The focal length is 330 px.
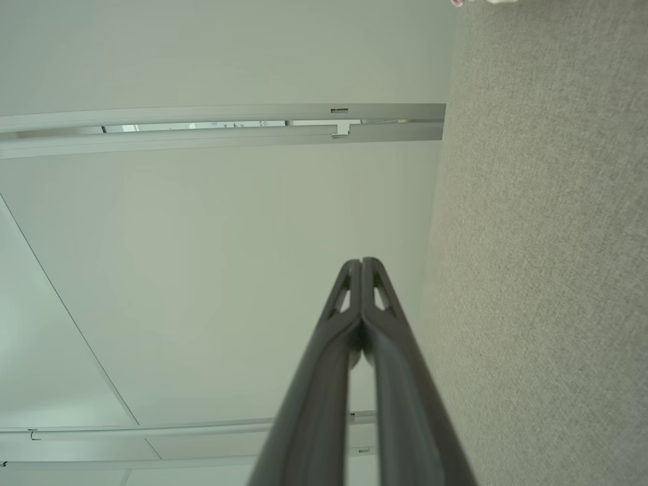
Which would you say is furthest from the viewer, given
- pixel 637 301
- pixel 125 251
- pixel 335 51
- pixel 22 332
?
pixel 22 332

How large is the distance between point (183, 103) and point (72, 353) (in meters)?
0.668

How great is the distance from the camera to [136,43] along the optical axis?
0.507m

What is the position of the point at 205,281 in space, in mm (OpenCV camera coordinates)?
(-228, 74, 662)

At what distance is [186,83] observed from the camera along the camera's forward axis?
0.530 metres

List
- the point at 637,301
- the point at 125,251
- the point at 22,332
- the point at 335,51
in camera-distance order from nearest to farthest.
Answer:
the point at 637,301
the point at 335,51
the point at 125,251
the point at 22,332

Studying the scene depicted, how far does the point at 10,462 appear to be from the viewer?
106.2 cm

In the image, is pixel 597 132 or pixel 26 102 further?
pixel 26 102

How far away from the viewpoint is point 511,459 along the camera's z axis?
24.6 centimetres

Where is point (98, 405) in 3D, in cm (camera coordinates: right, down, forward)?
(-58.4, 42.2, 88.9)

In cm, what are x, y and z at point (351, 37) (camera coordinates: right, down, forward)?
(4.2, -31.7, 50.6)

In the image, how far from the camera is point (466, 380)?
33.0 centimetres

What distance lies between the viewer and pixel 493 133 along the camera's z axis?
0.259m

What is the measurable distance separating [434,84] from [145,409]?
101.5 cm

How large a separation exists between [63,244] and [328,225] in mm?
502

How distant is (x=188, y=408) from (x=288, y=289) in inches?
18.49

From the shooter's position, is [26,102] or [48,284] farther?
[48,284]

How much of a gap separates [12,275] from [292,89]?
70.7 centimetres

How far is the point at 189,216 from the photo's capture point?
0.602m

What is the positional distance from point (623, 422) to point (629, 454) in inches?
0.61

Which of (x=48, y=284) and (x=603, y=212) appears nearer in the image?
(x=603, y=212)

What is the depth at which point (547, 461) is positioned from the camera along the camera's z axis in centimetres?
20.4

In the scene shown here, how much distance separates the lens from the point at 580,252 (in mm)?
167
